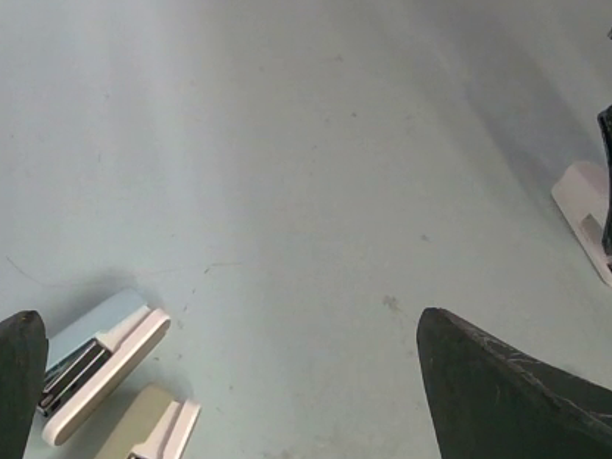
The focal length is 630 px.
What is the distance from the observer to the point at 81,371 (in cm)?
36.3

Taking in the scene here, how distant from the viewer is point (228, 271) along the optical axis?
454mm

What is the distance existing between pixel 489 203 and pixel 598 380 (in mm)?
162

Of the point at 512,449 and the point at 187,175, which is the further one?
the point at 187,175

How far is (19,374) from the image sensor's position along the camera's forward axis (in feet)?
0.406

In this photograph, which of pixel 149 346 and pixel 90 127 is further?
pixel 90 127

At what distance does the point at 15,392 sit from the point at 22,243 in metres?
0.334

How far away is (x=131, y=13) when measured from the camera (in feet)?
1.900

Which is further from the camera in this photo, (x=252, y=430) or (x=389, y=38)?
(x=389, y=38)

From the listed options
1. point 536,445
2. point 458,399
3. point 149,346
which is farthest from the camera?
point 149,346

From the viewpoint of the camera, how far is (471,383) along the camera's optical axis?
0.383ft

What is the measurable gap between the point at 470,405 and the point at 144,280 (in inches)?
13.61

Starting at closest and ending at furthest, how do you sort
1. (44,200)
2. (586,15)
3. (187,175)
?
(44,200) → (187,175) → (586,15)

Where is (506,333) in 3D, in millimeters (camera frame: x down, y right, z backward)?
(78, 148, -486)

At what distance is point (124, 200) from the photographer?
1.523ft

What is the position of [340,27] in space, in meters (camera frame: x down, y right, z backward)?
(-0.201, 0.032, -0.640)

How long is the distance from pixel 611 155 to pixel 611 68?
11.46 inches

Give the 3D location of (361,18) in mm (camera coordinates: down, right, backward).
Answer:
(-214, 54, -657)

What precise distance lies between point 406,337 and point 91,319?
0.221 metres

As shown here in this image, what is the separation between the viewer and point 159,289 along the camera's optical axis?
0.432 m

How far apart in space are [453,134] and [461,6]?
198 mm

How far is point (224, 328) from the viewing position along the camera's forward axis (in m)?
0.429

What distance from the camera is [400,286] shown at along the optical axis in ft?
1.593
